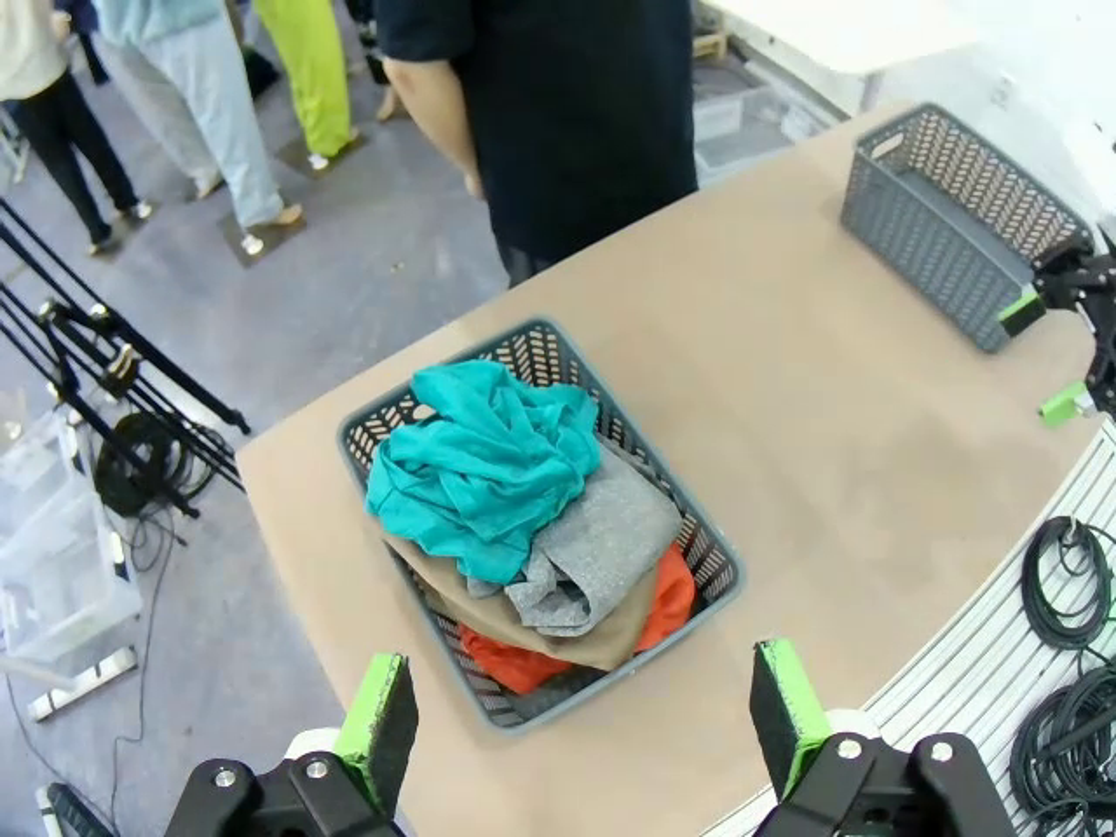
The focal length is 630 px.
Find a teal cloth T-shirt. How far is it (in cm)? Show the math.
Position in the image: (471, 480)
Edge pixels: (414, 425), (565, 504)
Apparent span = √((565 - 414)² + (504 - 425)²) = 170 px
True span ≈ 11.7 cm
Depth = focal length · true span / apparent span = 630 · 11.7 / 170 = 43.4 cm
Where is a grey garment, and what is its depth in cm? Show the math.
Position in the image: (614, 532)
Edge pixels: (549, 523), (631, 585)
Apparent span = √((631 - 549)² + (585 - 523)²) = 103 px
True span ≈ 7.1 cm
Depth = focal length · true span / apparent span = 630 · 7.1 / 103 = 43.4 cm
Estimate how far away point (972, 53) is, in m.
1.43
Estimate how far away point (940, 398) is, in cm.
62.0
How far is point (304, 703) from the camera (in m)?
1.33
